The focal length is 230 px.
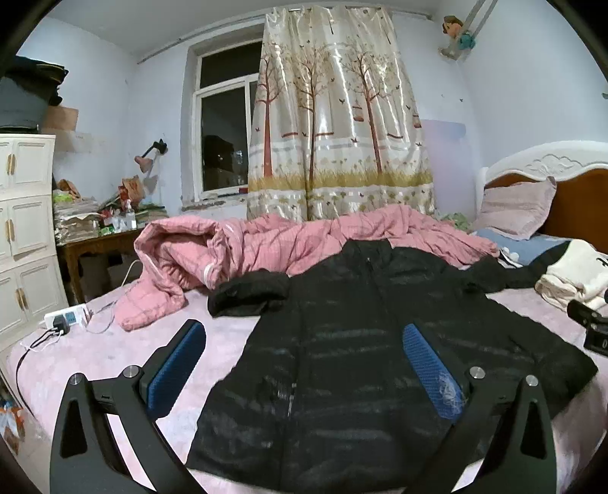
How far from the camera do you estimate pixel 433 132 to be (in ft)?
4.238

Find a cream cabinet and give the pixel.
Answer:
(22, 236)

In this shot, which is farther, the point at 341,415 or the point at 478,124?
the point at 478,124

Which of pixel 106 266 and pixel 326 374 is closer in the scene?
pixel 326 374

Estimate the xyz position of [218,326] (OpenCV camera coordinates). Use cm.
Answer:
(-18.7, 16.0, 47.9)

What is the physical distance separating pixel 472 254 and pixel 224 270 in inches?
32.86

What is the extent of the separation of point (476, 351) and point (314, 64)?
1.791 m

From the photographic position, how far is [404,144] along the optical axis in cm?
125.7

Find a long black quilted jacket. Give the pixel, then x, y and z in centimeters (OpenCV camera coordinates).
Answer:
[357,342], at (8.9, 14.3, 35.3)

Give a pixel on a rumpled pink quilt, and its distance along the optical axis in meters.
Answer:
(265,247), 0.796 meters

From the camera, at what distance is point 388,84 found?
47.83 inches

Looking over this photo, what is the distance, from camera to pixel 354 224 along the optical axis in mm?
932

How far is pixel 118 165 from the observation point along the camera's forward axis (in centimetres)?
153.0

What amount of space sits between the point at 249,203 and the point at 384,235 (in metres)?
0.867

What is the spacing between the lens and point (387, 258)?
67.3 centimetres

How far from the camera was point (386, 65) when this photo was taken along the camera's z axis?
1184mm

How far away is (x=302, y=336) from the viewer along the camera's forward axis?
39.9 cm

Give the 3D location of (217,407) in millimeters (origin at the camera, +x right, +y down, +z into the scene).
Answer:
(-95, 172, 209)

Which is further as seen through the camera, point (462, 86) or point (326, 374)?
point (462, 86)

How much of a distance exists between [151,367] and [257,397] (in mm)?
213
